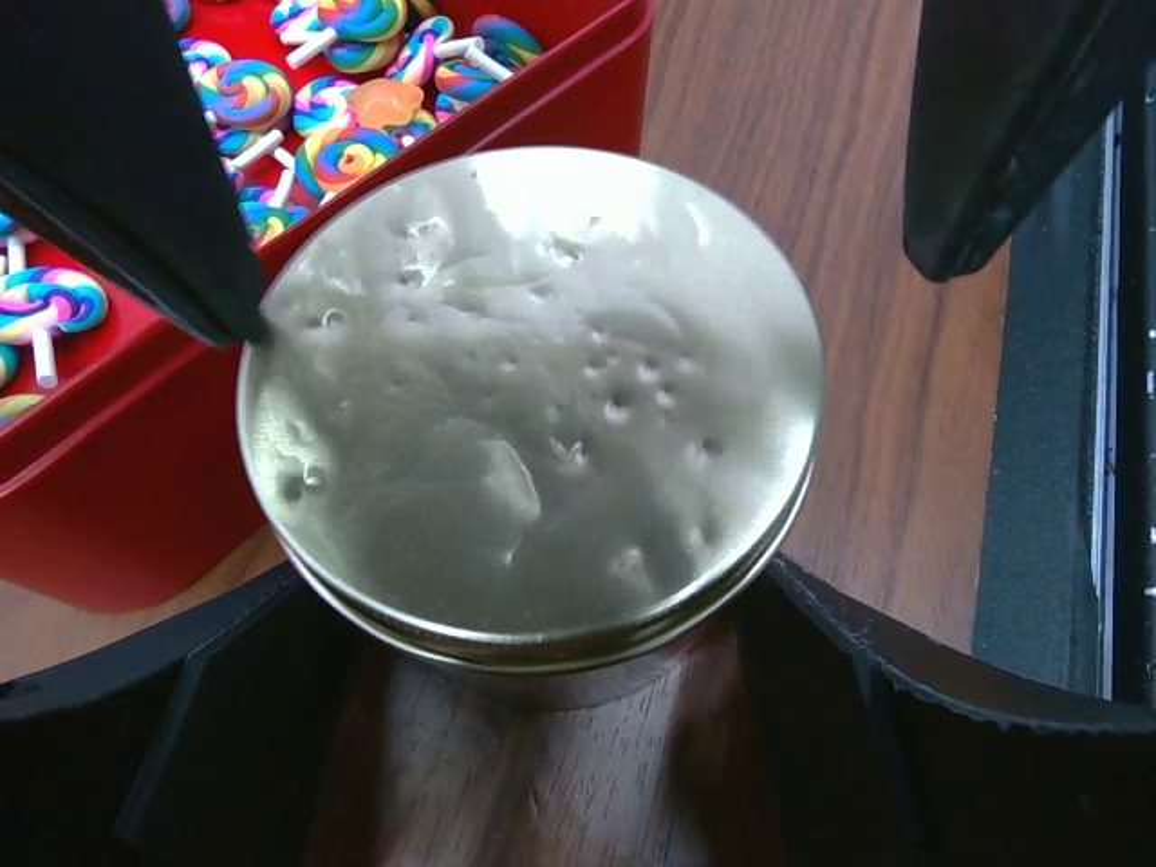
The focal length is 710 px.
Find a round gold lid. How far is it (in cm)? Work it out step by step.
Position in the image: (533, 398)
Edge pixels: (237, 410), (820, 410)
Size in the image = 820 - 237 = 583 px
True size ≈ 7.7 cm
Distance from the camera = focal length × true size / size in the image = 710 × 7.7 / 583 = 9.4 cm
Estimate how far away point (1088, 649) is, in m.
0.145
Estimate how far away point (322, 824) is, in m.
0.127
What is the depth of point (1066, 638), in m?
0.146
